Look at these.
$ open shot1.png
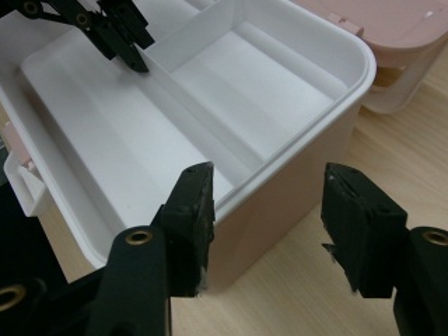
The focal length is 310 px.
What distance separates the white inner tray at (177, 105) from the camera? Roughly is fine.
0.19 m.
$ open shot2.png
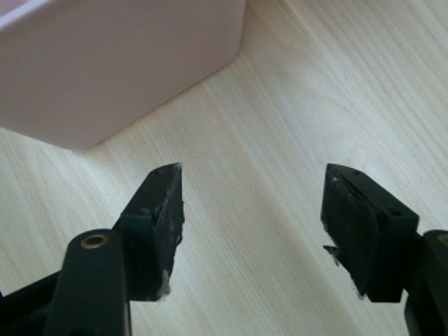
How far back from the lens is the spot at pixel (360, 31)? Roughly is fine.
0.22 m.
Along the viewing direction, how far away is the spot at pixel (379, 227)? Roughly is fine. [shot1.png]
0.07 m.
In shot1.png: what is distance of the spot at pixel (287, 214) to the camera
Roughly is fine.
0.20 m.
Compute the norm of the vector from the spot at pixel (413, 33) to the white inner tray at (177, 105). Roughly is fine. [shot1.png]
0.15 m.
